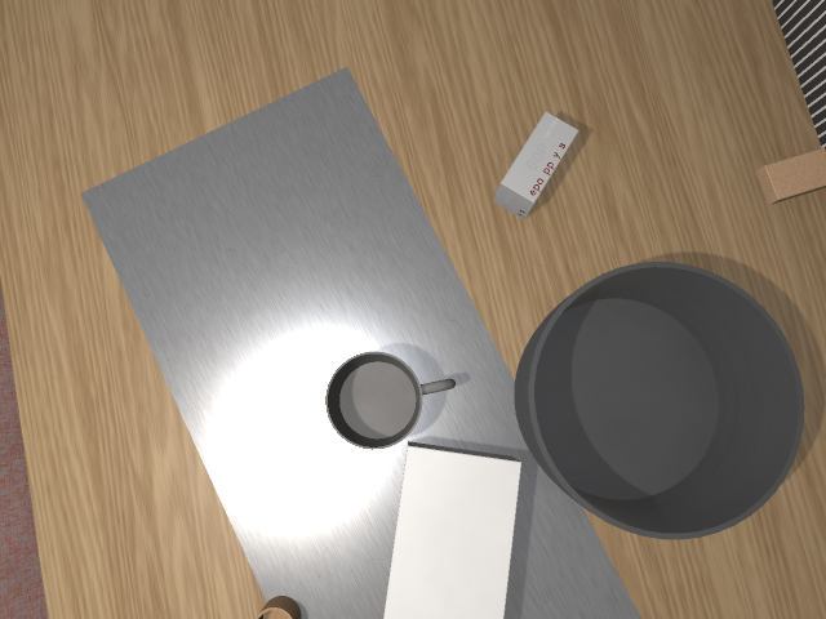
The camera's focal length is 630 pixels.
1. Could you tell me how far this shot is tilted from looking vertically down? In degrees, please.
8
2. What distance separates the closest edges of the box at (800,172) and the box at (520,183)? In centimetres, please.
20.7
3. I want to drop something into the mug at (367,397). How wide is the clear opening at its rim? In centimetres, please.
8.5
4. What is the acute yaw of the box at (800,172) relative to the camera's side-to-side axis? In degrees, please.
17
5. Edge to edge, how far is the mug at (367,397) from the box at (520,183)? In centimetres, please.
19.0
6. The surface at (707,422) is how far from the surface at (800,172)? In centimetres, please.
28.4
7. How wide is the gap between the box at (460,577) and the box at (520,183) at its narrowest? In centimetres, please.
24.9
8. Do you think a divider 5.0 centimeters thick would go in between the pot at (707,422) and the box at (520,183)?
yes
